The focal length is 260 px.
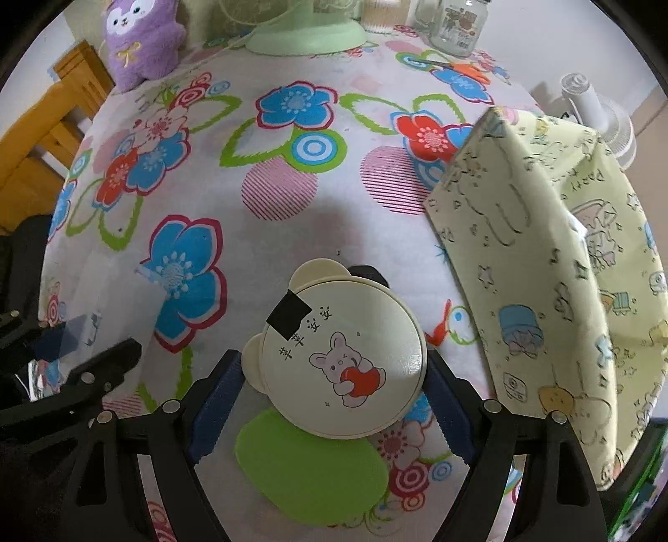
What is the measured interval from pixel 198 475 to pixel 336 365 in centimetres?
13.1

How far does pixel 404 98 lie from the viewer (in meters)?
0.199

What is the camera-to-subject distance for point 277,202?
0.165 m

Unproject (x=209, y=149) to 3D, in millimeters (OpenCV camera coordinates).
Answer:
(-103, -115, 177)

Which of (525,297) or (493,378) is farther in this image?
(493,378)

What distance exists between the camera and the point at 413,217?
166mm

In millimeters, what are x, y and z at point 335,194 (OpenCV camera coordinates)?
(3, -62, 167)

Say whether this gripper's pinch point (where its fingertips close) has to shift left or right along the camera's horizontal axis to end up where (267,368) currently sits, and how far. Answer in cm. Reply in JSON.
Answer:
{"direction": "left", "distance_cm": 2.9}

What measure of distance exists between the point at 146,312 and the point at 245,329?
0.062 m

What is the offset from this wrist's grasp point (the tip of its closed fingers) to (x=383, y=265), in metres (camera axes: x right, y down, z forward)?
(0.030, -0.049, 0.027)

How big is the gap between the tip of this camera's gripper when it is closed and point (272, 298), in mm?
51

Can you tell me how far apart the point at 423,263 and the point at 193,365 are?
15.9 centimetres

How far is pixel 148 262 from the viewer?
15.2cm

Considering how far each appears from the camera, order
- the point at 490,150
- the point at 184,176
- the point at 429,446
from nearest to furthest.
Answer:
1. the point at 490,150
2. the point at 429,446
3. the point at 184,176

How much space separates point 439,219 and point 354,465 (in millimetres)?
158

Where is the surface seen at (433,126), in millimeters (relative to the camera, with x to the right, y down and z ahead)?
(93, -146, 190)

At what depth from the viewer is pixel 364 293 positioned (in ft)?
0.352

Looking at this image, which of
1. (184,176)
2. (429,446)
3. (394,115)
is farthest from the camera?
(394,115)

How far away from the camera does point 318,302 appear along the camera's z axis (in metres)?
0.109

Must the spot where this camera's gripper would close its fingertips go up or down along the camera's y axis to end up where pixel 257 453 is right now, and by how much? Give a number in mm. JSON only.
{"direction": "down", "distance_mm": 60}

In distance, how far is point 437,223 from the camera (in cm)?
15.5

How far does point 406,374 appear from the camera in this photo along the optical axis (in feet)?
0.333

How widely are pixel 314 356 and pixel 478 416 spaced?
6.9cm

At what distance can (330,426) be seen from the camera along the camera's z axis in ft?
0.333

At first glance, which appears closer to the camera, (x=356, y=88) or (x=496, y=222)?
(x=496, y=222)

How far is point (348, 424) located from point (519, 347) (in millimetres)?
93

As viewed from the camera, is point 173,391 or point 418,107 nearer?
point 173,391
